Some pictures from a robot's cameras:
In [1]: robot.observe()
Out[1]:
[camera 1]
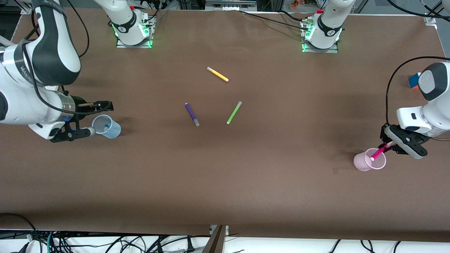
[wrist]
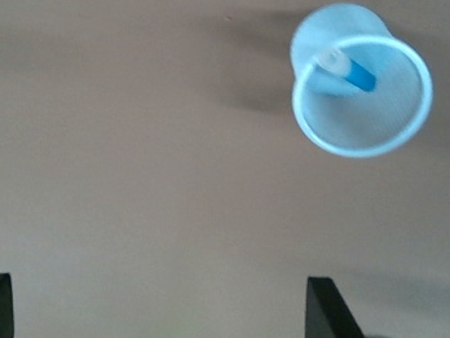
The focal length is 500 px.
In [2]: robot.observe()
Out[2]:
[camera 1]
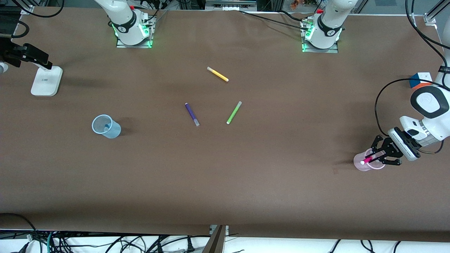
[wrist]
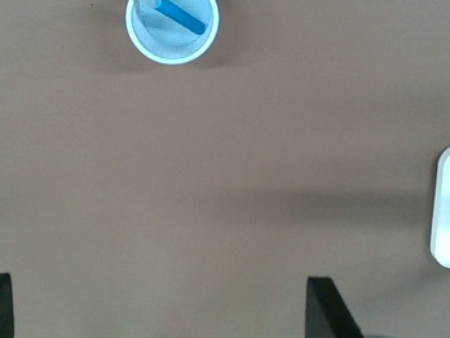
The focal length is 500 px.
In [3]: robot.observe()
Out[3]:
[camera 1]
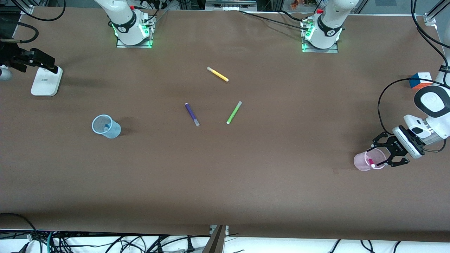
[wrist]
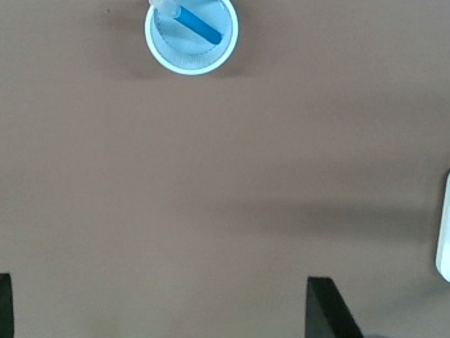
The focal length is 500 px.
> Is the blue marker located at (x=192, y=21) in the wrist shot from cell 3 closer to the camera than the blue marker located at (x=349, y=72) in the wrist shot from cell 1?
no
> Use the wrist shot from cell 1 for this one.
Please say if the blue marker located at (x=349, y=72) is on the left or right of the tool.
right
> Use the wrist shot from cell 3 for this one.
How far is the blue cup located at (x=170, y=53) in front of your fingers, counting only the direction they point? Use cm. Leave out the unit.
39
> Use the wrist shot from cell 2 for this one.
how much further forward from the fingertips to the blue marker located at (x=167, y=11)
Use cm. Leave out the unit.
36
